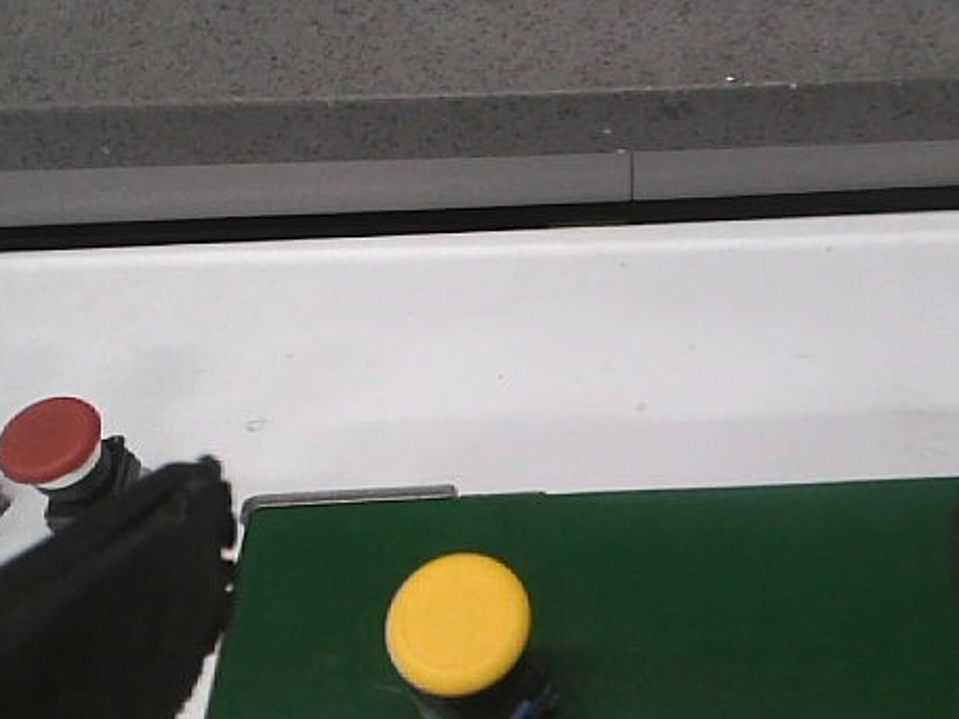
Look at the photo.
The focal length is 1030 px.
Is the yellow button at column 459, row 617 narrow enough for fingers limited to a 2 cm opening? Answer in JSON.
Answer:
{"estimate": false}
The red button at column 47, row 442 doesn't move. Which way, right or left, does the yellow button at column 459, row 617 need to travel in the image to reach it? Answer in JSON.
Answer:
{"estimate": "left"}
Say whether the red button at column 47, row 442 appears up or down from the yellow button at column 459, row 617 in the image. Answer in JSON.
Answer:
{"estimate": "up"}
